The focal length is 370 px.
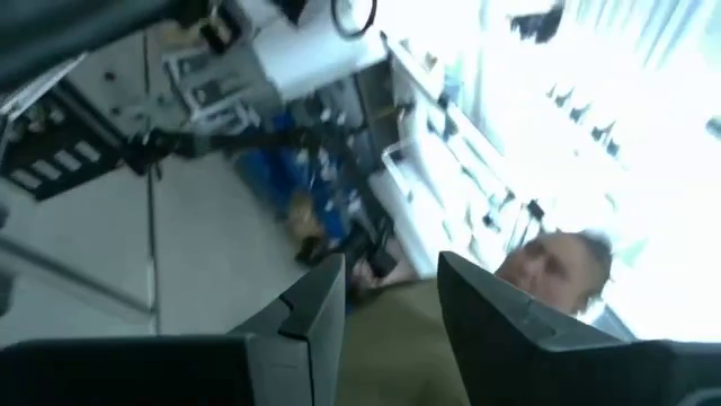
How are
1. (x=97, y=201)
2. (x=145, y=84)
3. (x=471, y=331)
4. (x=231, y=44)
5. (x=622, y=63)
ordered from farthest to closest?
(x=145, y=84) → (x=97, y=201) → (x=622, y=63) → (x=231, y=44) → (x=471, y=331)

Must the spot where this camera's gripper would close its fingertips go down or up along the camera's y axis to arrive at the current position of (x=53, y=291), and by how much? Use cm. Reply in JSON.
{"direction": "down", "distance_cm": 35.0}

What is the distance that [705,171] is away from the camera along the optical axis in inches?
62.08

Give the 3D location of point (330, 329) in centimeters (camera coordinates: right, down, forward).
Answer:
(-0.7, 2.6, 7.8)

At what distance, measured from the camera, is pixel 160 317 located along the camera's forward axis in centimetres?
218.5

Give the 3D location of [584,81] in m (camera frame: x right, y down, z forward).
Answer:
(1.276, -0.720, 2.086)

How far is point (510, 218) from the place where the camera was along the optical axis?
3810mm

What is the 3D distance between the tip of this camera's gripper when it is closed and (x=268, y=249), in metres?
4.982

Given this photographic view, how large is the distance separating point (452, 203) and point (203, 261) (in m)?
3.285

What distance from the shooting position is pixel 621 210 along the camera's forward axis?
2111 millimetres

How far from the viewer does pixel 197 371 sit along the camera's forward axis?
0.036 metres

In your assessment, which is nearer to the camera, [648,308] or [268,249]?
[648,308]

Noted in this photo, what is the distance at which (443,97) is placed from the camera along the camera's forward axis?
328.7cm

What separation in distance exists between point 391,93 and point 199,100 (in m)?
3.144

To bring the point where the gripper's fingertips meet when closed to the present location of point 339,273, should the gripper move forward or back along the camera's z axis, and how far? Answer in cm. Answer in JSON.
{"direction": "back", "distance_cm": 2.0}

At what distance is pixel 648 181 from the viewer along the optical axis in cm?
186.9

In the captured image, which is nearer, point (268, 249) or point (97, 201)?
point (97, 201)

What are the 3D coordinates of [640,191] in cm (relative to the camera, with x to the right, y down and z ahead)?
(149.0, -8.3, 193.8)

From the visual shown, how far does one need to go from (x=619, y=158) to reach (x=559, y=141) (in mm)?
494

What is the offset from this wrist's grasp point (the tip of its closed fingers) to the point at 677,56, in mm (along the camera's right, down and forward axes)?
(1332, -657, 1431)

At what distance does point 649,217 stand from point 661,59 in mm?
815

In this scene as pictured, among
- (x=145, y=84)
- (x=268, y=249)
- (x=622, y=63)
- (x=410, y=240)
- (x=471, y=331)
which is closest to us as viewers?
(x=471, y=331)

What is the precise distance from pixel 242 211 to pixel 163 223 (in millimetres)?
1935

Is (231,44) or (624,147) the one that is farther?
(624,147)

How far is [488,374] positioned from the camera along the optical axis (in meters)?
0.075

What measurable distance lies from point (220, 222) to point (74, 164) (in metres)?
3.213

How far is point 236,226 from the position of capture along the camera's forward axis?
416.5 centimetres
